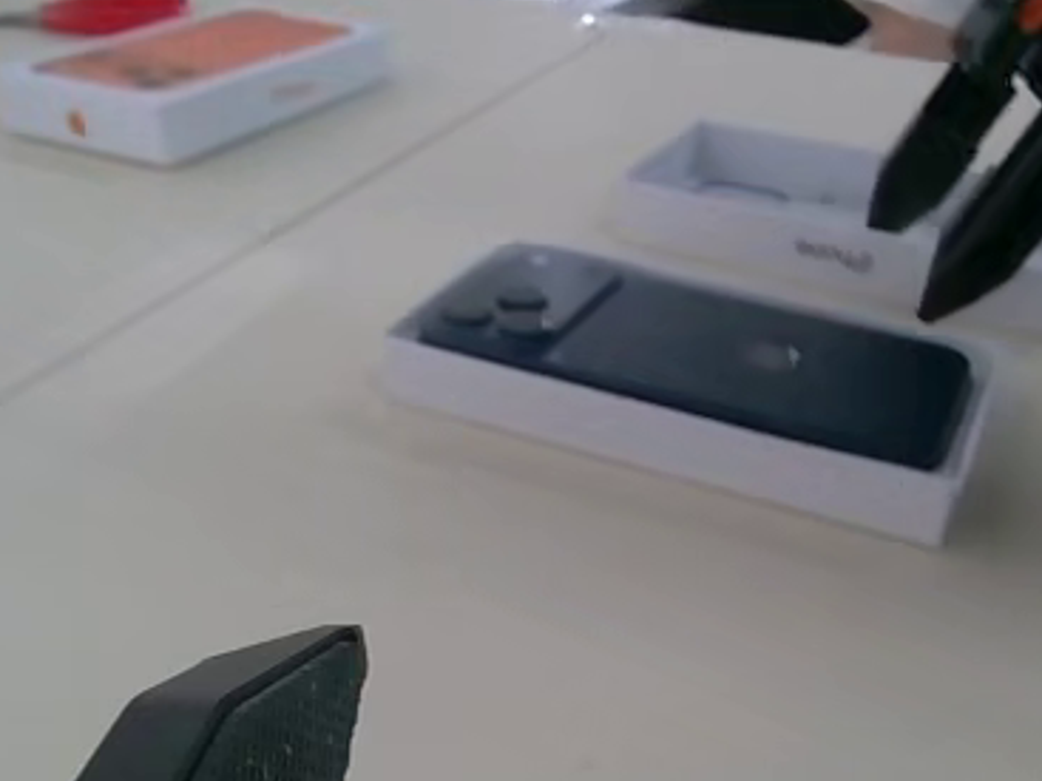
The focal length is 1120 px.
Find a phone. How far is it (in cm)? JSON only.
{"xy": [552, 313], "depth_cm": 34.2}
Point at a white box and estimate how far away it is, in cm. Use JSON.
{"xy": [117, 115], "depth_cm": 47.1}
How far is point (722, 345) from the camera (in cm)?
33.9
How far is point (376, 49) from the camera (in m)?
0.592
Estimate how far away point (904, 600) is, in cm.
27.5
